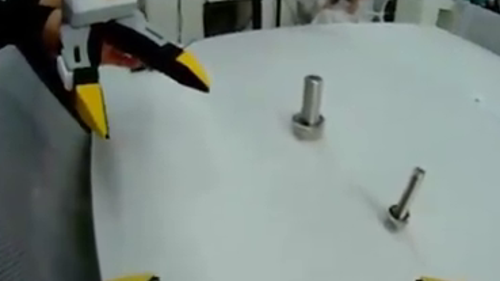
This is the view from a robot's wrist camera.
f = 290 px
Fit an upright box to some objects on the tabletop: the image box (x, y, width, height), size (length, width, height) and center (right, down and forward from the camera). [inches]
metal bolt: [385, 167, 40, 64]; [0.7, 0.4, 2.3]; [4.6, 1.8, 7.6] in

